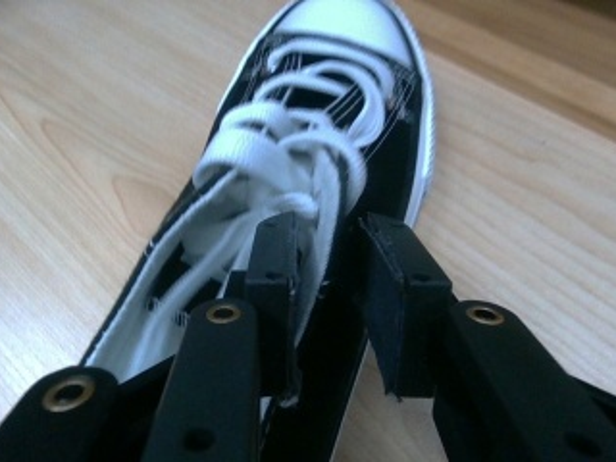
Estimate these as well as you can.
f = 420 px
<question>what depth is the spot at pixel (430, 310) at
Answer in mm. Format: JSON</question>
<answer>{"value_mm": 76}</answer>
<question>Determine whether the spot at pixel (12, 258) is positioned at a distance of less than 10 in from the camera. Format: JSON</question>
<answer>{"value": true}</answer>
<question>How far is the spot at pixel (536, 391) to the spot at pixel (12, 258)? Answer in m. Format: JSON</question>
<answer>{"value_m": 0.193}</answer>
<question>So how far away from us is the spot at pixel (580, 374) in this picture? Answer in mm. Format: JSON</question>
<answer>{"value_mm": 152}</answer>
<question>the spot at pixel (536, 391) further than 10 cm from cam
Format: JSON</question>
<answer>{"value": false}</answer>
